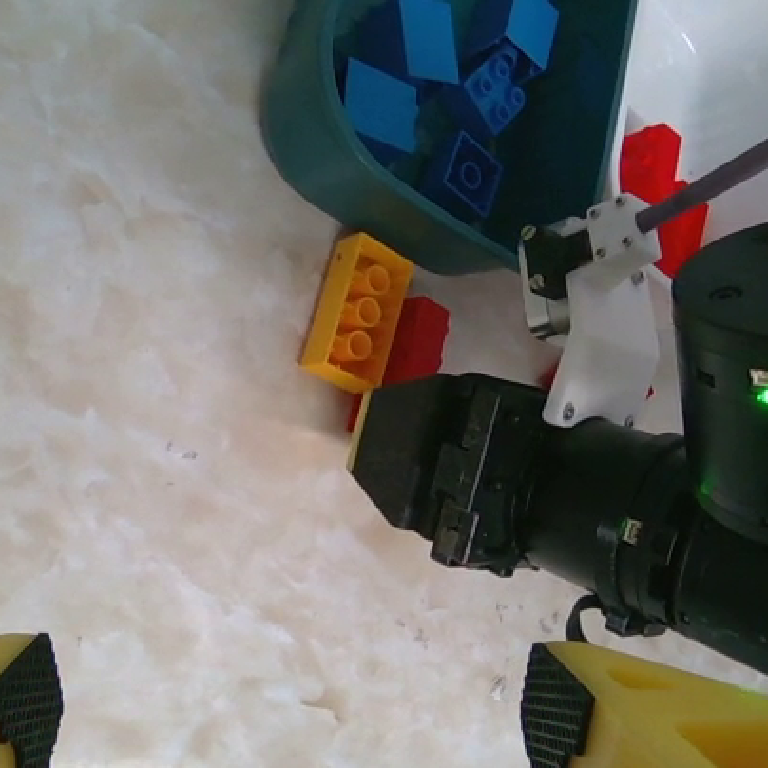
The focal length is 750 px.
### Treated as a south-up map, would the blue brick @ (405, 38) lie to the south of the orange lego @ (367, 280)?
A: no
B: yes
B

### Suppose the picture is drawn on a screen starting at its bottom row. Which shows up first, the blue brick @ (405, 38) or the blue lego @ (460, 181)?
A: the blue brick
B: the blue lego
B

